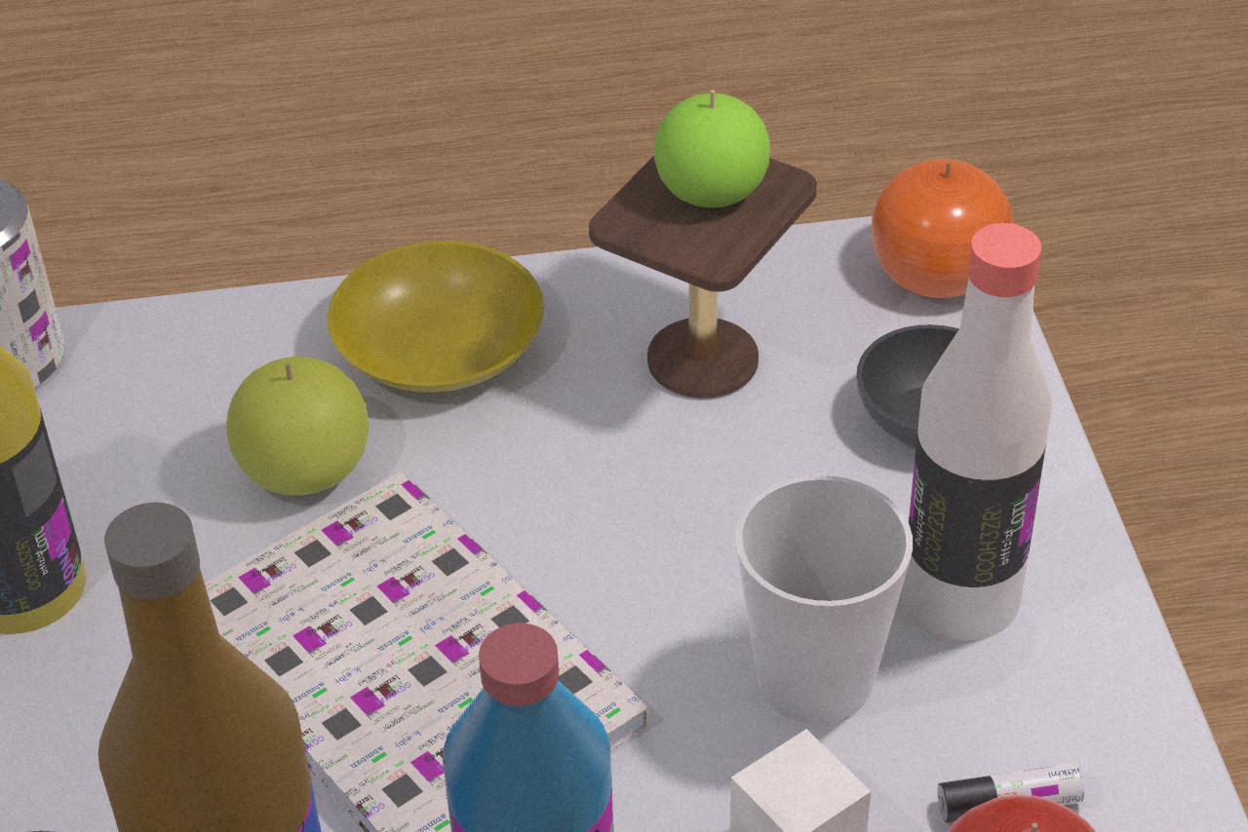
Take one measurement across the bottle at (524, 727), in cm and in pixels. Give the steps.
True span ≈ 6.0 cm
Edge pixels: (451, 727), (604, 727)
Span in pixels = 604 − 451 = 153 px
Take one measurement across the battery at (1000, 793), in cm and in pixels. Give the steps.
True span ≈ 6.8 cm
Edge pixels: (938, 803), (1082, 781)
Span in pixels = √((1082 − 938)² + (803 − 781)²) = 146 px
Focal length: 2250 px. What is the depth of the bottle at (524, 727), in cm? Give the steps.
Distance = focal length × true span / span in pixels = 2250 × 6.0 / 153 = 88.2 cm
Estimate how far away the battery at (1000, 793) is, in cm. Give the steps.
Distance = focal length × true span / span in pixels = 2250 × 6.8 / 146 = 104.8 cm
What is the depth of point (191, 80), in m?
2.56
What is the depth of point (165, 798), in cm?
82.0
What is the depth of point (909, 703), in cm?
109.0
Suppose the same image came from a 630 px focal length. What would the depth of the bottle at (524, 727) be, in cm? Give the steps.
Distance = focal length × true span / span in pixels = 630 × 6.0 / 153 = 24.7 cm
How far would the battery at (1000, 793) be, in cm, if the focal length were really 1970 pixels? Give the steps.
Distance = focal length × true span / span in pixels = 1970 × 6.8 / 146 = 91.8 cm
